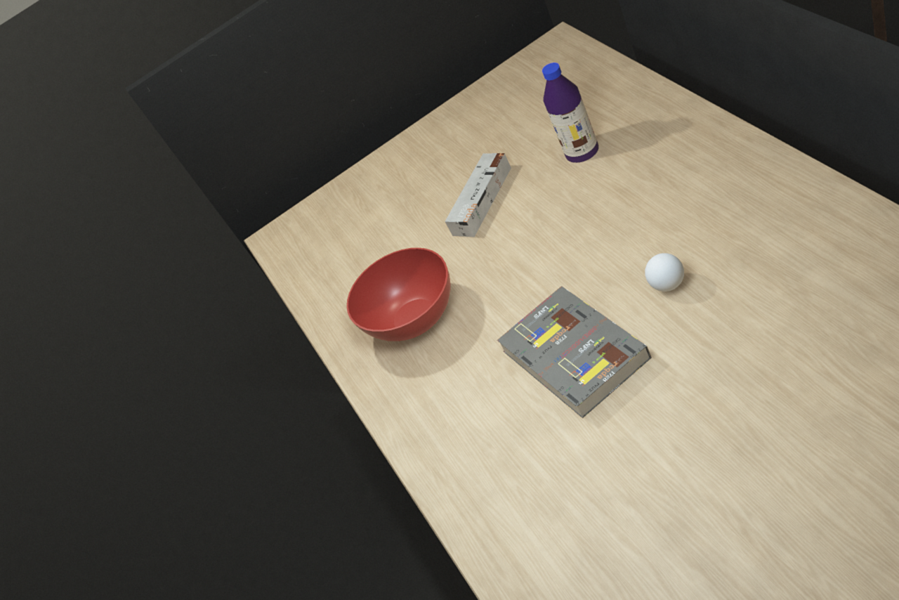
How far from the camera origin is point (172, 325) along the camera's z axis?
9.593 feet

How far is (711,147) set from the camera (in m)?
1.639

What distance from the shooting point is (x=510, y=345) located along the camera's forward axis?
4.850 ft

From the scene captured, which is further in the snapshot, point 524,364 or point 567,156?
point 567,156

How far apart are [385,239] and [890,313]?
34.50 inches

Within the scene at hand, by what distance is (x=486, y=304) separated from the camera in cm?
159.8

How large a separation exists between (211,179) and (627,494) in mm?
1113

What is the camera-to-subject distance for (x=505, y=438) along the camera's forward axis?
4.603 ft

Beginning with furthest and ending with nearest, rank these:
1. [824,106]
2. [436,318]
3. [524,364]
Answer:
1. [824,106]
2. [436,318]
3. [524,364]

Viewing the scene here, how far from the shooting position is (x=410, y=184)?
6.217 feet

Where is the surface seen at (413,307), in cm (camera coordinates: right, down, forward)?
(-6.1, 1.2, 165.4)

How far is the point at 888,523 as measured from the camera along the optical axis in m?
1.116

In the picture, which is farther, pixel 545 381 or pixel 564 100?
pixel 564 100

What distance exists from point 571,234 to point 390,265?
309 mm

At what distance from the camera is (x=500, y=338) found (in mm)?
1496

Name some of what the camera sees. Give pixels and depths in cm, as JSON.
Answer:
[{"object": "ball", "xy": [664, 272], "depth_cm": 143.0}, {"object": "bottle", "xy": [568, 116], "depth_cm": 167.3}]

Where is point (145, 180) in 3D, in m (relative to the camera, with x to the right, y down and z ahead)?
(-1.104, -0.432, 3.572)

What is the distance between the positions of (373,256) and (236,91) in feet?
1.434
